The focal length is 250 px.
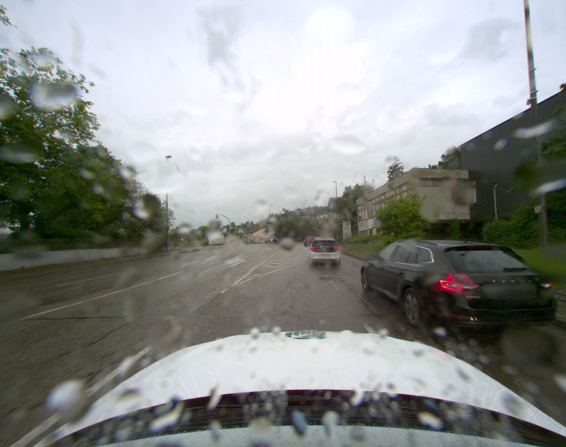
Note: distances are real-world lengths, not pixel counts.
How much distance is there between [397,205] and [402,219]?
2.80ft

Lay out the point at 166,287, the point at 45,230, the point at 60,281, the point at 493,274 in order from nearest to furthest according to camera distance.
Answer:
the point at 493,274
the point at 166,287
the point at 60,281
the point at 45,230

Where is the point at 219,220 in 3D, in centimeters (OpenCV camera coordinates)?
(-1346, -61, 5627)

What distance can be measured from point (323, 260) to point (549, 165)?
11313mm

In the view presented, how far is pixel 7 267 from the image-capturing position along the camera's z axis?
44.9ft

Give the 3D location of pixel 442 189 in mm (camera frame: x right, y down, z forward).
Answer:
(15605, -3231, 23661)

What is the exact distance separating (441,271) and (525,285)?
2.94 ft

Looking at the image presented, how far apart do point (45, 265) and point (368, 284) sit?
1817 cm

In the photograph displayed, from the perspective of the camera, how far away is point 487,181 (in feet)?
71.8

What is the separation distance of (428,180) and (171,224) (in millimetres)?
26205

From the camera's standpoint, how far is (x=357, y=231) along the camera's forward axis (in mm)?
42538

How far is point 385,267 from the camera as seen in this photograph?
5.50 m

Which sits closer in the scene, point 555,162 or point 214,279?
point 214,279

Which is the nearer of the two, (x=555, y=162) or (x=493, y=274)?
(x=493, y=274)

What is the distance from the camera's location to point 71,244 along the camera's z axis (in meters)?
19.1

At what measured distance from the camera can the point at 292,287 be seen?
766 cm

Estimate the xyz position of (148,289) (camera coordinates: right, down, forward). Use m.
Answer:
(-4.12, 2.05, 8.16)

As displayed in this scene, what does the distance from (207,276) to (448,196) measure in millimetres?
23783

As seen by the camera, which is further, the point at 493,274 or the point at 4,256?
the point at 4,256

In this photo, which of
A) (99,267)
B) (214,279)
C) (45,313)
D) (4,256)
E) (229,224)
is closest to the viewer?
(45,313)

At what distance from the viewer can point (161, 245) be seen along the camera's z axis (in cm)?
2871

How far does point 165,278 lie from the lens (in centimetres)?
1026

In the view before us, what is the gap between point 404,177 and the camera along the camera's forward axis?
83.5 ft
